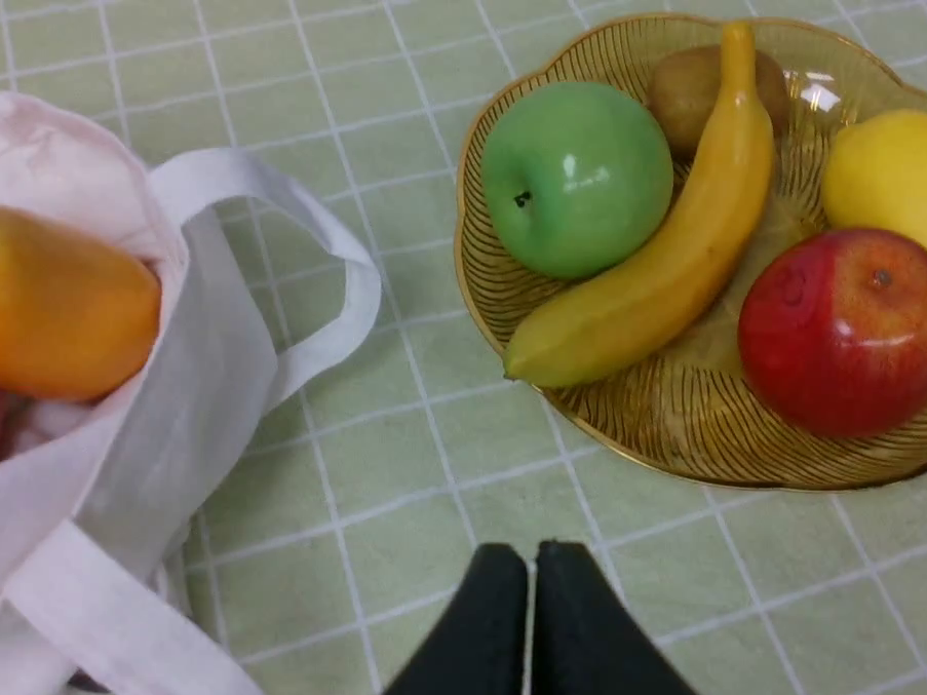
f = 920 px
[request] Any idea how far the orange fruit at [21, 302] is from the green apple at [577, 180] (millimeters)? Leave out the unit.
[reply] 198
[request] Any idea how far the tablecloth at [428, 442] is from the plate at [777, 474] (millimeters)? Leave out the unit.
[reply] 139
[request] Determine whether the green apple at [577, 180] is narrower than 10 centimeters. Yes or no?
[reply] Yes.
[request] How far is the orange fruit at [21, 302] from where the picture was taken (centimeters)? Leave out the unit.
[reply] 28.5
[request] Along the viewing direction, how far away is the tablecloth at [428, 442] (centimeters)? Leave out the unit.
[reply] 37.8
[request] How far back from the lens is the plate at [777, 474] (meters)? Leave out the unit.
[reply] 0.362
